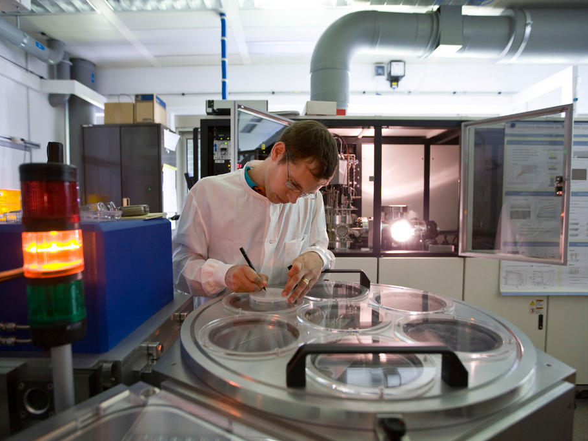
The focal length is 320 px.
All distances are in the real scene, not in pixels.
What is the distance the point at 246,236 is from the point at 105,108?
3.51 metres

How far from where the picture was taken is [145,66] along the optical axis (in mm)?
4395

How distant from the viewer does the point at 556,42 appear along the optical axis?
2922 mm

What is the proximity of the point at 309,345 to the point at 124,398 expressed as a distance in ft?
0.84

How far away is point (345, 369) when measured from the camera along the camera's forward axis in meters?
0.49

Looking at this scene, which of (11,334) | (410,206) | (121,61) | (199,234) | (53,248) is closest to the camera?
(53,248)

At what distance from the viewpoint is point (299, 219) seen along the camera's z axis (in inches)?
55.8

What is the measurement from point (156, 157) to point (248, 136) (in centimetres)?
201

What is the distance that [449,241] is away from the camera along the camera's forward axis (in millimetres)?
2958

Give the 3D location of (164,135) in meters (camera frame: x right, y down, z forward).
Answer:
(-1.53, -1.00, 3.81)

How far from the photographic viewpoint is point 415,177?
3013mm

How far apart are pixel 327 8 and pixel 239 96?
1661 millimetres

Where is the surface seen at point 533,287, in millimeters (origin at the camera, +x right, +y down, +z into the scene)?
(1740, 489, 2412)

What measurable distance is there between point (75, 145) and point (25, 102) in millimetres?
620

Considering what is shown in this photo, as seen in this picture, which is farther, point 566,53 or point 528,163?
point 566,53

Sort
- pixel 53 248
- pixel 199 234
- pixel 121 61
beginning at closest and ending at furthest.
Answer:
pixel 53 248 < pixel 199 234 < pixel 121 61

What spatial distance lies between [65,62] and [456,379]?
16.5 feet

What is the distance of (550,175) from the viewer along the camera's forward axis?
238 cm

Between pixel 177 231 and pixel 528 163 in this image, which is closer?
pixel 177 231

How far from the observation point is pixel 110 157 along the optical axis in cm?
379

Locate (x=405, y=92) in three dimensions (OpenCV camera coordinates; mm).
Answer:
(1467, -1701, 4347)

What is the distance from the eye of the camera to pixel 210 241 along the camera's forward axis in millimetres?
1278

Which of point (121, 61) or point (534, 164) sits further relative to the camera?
point (121, 61)
